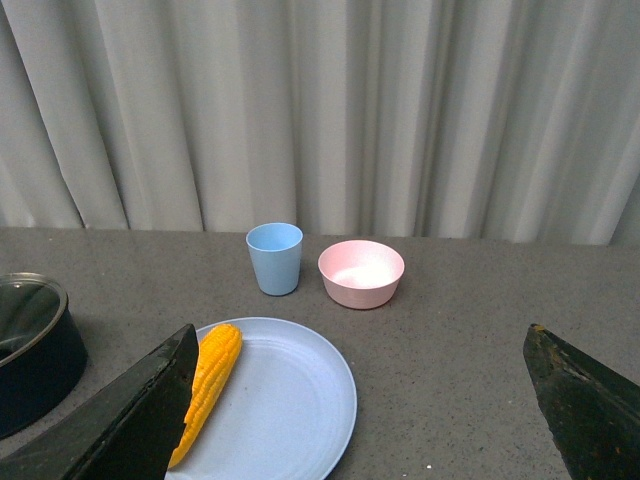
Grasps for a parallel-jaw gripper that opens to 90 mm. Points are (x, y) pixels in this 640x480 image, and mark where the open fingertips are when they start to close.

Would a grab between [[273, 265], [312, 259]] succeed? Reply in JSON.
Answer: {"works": false, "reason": "finger_hits_object"}

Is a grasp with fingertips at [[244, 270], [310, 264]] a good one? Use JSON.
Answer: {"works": true}

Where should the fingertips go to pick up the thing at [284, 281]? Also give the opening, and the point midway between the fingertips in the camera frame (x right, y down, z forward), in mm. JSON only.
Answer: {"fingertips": [[244, 268], [309, 261]], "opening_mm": 88, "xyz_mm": [-59, 28, 546]}

